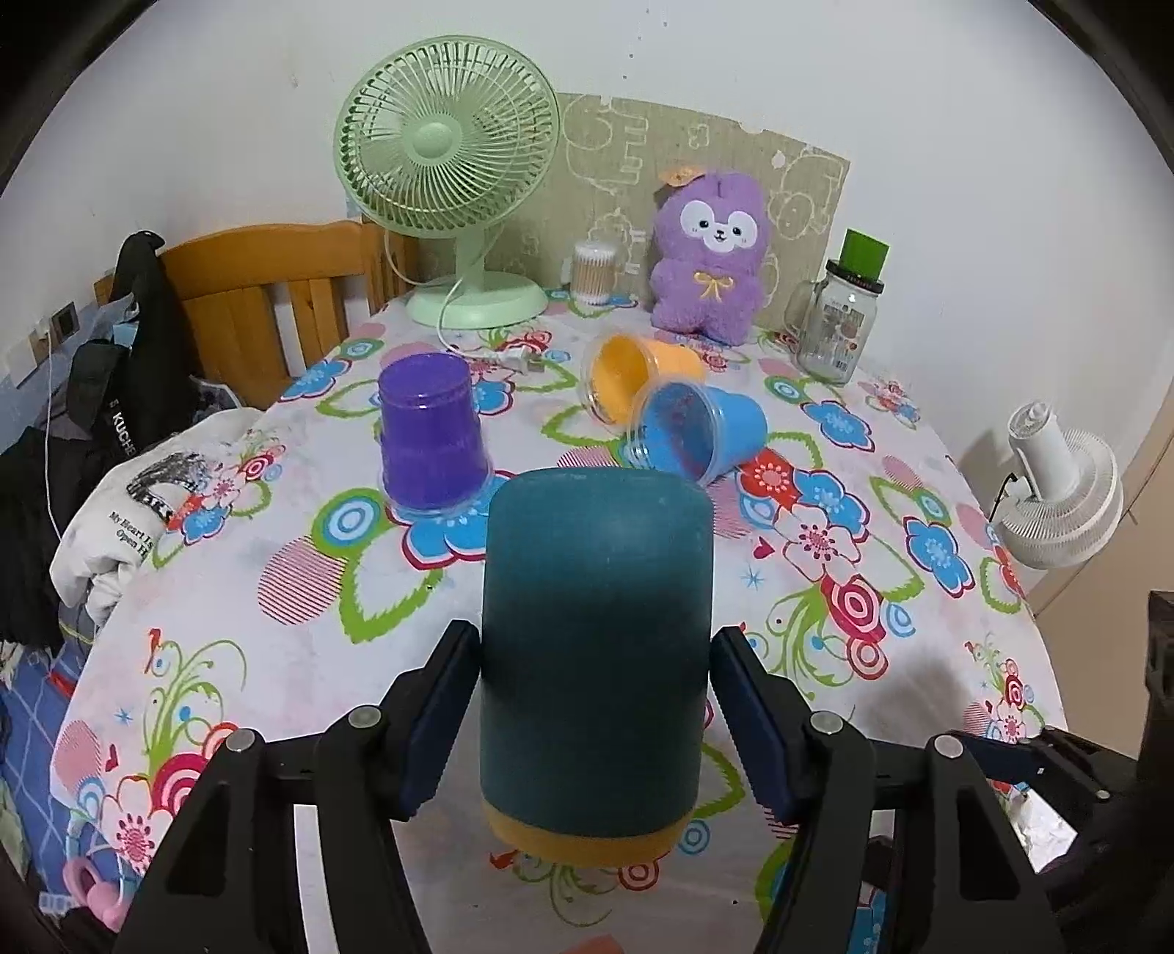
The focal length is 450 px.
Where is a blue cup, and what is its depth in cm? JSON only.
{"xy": [695, 432], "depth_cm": 31.5}
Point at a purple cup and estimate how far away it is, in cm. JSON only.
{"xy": [434, 448], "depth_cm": 23.8}
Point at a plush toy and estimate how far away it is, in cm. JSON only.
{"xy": [711, 230], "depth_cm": 43.3}
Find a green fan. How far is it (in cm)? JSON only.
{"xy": [425, 177], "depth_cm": 30.5}
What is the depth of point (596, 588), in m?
0.102
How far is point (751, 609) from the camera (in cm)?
24.3
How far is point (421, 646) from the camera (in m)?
0.207
